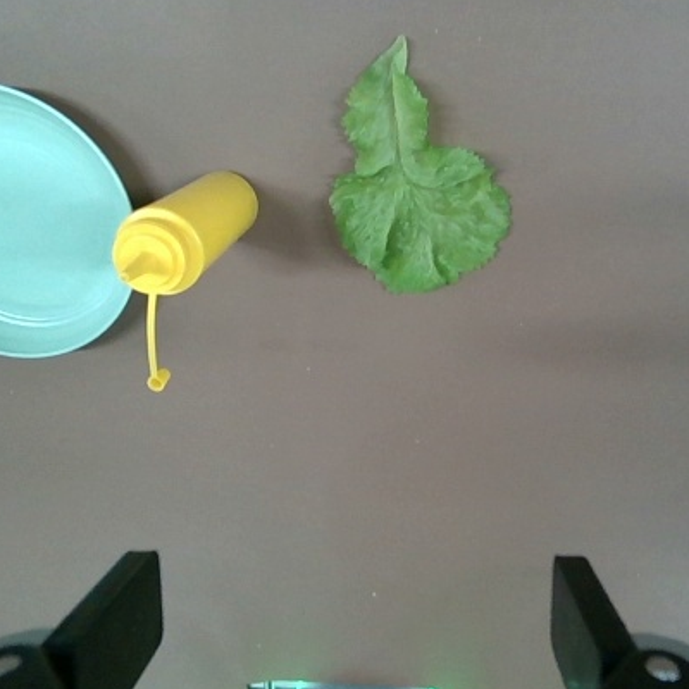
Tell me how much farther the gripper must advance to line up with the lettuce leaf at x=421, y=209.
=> 315 mm
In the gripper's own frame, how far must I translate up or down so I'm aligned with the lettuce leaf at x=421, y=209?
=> Up: 107 mm
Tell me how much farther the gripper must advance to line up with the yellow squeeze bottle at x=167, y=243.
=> 184 mm
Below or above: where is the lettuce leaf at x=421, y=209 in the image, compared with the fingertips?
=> Above
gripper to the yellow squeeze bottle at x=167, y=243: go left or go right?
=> Left
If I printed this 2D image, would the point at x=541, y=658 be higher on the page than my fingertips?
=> No
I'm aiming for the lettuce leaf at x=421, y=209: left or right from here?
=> Right
